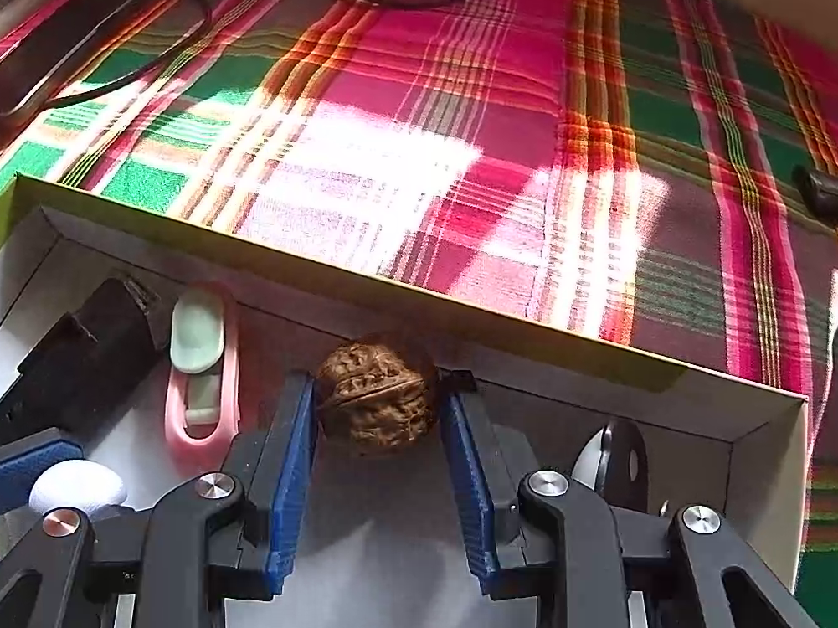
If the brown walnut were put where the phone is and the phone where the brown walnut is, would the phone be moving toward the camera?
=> Yes.
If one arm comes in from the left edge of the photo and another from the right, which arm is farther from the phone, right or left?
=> Right.
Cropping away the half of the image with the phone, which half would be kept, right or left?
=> Right.
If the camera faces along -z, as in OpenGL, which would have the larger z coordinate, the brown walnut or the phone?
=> The brown walnut.
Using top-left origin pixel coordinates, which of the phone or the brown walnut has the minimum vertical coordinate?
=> The phone.
